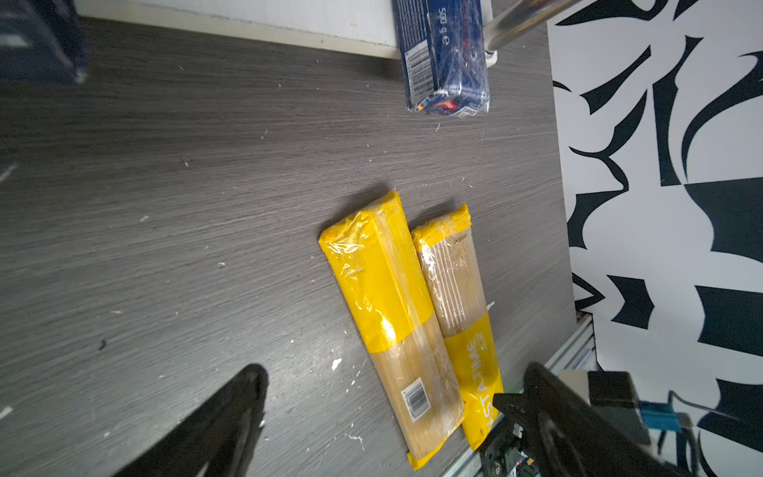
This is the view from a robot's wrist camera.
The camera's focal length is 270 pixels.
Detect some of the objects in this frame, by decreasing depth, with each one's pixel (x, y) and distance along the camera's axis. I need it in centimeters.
yellow pasta package: [444, 245], 30.8 cm
yellow pasta package: [370, 252], 24.4 cm
blue pasta box: [441, 45], 19.7 cm

